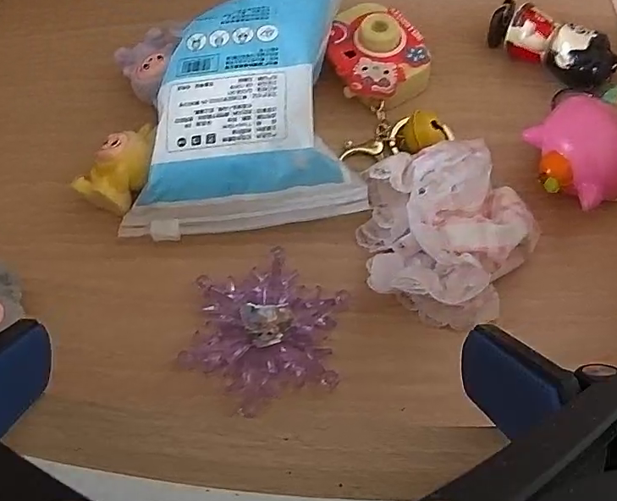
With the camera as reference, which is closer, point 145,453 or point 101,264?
point 145,453

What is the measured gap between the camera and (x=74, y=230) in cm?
31.6

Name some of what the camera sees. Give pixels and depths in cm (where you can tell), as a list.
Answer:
- pink pig toy (589, 150): 28.0 cm
- purple snowflake clip (263, 319): 28.7 cm
- blue packet (236, 112)
- lace scrunchie (448, 229)

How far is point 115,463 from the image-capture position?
13.6 cm

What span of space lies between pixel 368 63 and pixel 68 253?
0.185m

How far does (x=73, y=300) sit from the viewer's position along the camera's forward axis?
29.8 centimetres

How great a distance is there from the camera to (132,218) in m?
0.310

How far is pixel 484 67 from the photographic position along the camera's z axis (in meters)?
0.345

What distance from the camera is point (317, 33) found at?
1.033ft

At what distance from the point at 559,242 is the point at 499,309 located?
0.050m

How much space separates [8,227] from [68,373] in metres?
0.096

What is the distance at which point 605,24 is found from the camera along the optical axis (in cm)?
35.4

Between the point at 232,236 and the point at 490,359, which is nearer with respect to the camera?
the point at 490,359

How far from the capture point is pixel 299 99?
11.85 inches

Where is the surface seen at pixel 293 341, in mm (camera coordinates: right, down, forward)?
(-6, 41, 283)

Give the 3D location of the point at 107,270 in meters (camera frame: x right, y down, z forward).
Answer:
(-0.100, 0.011, 0.304)

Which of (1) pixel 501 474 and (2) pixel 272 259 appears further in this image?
(2) pixel 272 259

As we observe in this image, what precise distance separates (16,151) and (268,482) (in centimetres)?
28.7
